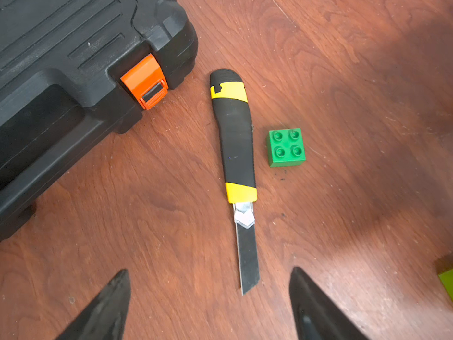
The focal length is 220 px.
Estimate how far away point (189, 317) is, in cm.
20.2
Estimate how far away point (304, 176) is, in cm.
22.8
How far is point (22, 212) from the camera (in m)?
0.22
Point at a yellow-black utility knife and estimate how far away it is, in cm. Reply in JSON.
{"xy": [236, 139], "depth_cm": 22.6}
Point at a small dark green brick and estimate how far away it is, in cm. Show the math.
Pixel: (285, 147)
Edge pixels: (284, 129), (287, 165)
Span in the image = √((287 − 284)² + (165 − 129)²) = 36 px
Physical span ≈ 3.5 cm
Depth = focal length × physical span / span in the image = 220 × 3.5 / 36 = 21.4 cm
